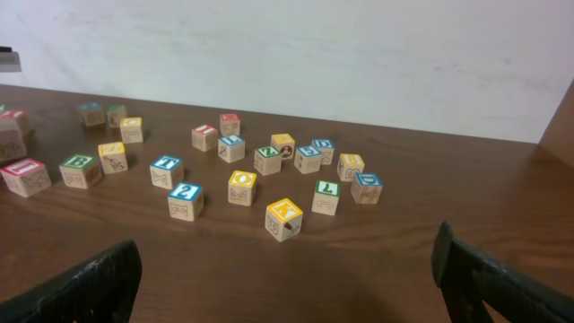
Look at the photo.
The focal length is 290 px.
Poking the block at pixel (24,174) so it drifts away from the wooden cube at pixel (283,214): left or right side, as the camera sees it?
Right.
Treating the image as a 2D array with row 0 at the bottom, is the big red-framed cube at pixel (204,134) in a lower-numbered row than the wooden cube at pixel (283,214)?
No.
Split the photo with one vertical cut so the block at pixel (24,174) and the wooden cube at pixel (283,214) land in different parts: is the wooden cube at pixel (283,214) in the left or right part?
Right.
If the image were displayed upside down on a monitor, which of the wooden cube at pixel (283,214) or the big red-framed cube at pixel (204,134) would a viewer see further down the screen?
The big red-framed cube.
